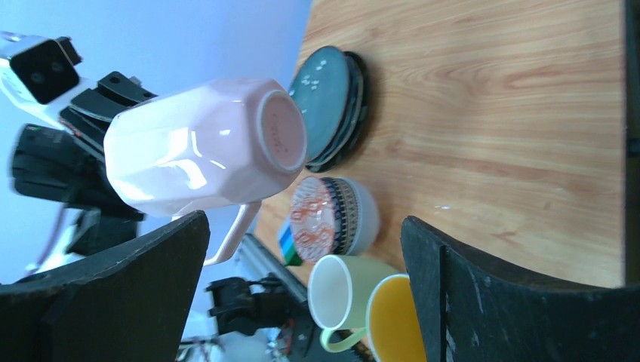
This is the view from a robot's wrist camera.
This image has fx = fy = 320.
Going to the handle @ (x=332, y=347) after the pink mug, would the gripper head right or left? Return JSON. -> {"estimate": "right"}
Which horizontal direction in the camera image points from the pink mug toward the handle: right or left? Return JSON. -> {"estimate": "right"}
